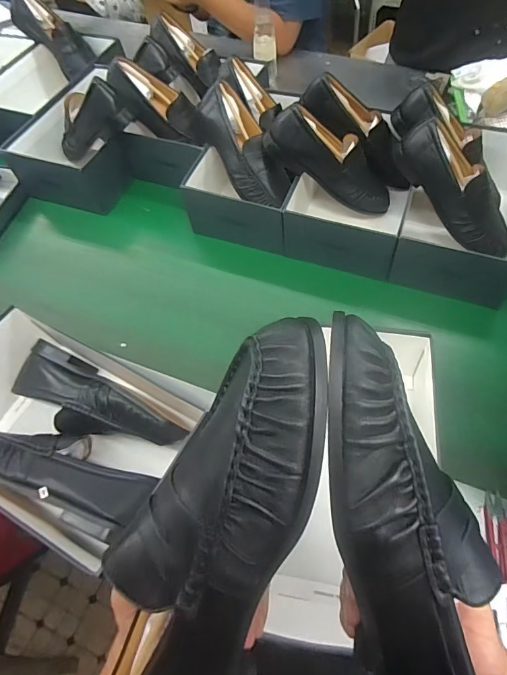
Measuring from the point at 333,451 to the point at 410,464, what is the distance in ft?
0.141

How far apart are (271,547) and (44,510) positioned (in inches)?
15.13

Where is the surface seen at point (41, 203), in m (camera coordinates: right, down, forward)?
(-0.453, -0.293, 0.936)

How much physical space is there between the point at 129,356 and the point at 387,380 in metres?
0.570

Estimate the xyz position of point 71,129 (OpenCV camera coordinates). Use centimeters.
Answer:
(-36.1, -42.3, 85.5)

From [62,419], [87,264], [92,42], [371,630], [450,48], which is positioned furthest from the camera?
[92,42]

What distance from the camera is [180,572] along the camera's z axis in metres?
0.228

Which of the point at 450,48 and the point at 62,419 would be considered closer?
the point at 62,419

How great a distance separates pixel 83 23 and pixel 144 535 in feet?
5.080

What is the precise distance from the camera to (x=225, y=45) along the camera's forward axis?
1.143 m

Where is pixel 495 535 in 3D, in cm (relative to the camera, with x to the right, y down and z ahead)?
(29.8, 24.2, 50.3)

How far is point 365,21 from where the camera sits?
2.183 meters

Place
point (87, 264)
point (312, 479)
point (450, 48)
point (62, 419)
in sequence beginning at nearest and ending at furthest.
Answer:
point (312, 479) → point (62, 419) → point (87, 264) → point (450, 48)

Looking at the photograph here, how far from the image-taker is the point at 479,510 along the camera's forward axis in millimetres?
521

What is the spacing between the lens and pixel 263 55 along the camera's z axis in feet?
3.227

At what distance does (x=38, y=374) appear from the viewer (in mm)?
625

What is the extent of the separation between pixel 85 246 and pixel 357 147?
0.577m

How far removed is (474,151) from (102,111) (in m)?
0.678

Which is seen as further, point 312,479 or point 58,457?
point 58,457

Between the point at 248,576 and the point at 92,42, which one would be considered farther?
the point at 92,42

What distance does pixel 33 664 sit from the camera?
49.68 inches

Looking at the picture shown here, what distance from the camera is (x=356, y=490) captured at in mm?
220

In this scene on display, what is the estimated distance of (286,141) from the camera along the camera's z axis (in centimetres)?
66.9
